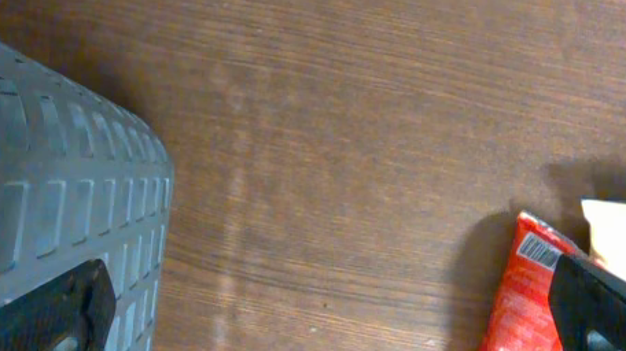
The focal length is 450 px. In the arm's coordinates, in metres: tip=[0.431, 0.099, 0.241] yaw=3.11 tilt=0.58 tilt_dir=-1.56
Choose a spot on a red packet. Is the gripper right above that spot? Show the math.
Red packet: at (520, 347)
Going straight down, the gripper lands at: (341, 208)
Offset right in the image ≈ 0.125 m
Offset up in the image ≈ -0.091 m
Image right, in the arm's axes = (cos(yaw), sin(yaw)) = (cos(3.11), sin(3.11)) = (-1.000, 0.032)
Image up, in the arm's axes = (-sin(yaw), cos(yaw)) = (-0.032, -1.000)
Move = offset right × image right + offset up × image up = 0.125 × (-1.000, 0.032) + (-0.091) × (-0.032, -1.000) = (-0.122, 0.095) m
New position = tip + move = (0.431, 0.099) + (-0.122, 0.095) = (0.309, 0.194) m
Distance to move = √((-0.122)² + 0.095²) = 0.155 m
Lined up (within 0.02 m)? 0.155 ≥ 0.02, so no
